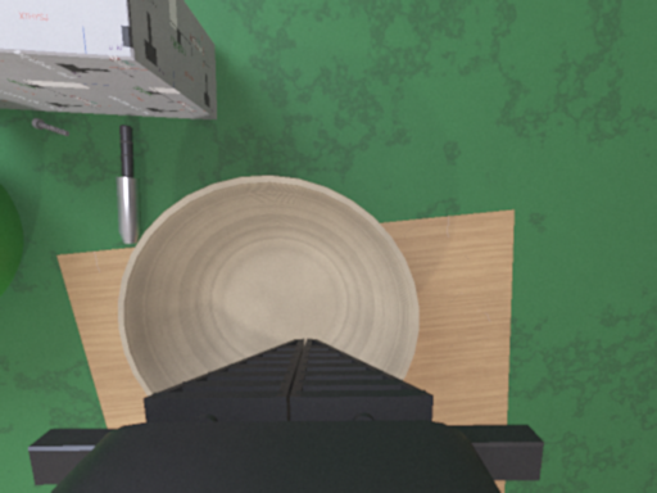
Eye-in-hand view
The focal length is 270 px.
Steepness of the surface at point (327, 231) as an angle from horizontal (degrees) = 40
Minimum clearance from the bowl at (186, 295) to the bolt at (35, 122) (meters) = 0.089
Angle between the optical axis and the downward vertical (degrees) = 11
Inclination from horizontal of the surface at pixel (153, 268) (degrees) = 54
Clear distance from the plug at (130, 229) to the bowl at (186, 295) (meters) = 0.031
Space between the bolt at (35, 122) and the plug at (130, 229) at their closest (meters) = 0.032
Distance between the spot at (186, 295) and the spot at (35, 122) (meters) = 0.132
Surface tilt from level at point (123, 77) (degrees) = 90
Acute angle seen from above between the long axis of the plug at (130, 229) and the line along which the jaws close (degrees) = 84
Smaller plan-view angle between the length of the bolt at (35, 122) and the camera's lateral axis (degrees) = 19
